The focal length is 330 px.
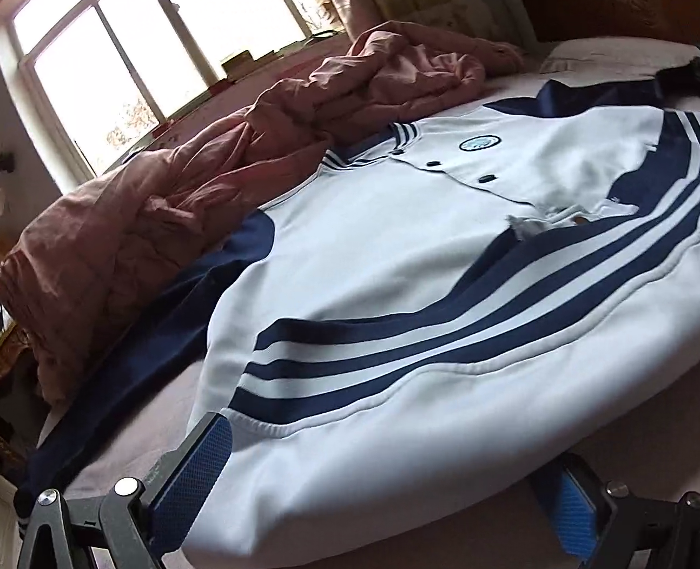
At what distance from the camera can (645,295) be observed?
84mm

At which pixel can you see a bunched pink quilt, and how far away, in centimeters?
[209,175], 59.2 centimeters

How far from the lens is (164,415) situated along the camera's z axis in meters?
0.227

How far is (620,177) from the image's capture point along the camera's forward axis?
0.191 meters

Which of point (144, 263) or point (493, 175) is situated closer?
point (493, 175)

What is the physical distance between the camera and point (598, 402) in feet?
0.228

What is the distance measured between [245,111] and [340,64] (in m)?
0.255

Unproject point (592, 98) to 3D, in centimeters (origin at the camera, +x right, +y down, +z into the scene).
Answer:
(39.3, -32.9, 37.9)

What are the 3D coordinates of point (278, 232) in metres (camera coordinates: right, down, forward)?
(-0.094, -0.069, 0.428)

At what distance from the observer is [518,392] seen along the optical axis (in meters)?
0.086

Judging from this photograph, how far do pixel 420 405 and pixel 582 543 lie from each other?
6.7 cm

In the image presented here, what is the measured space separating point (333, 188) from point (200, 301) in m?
0.255

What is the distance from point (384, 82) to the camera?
664 mm

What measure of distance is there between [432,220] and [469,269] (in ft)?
0.338

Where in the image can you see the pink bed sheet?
(694, 418)

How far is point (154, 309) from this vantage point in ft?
1.327

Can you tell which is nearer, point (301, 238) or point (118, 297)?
point (301, 238)

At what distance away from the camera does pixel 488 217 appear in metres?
0.231

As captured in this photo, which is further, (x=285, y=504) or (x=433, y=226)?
(x=433, y=226)

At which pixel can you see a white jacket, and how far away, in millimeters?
(424, 240), 243 millimeters
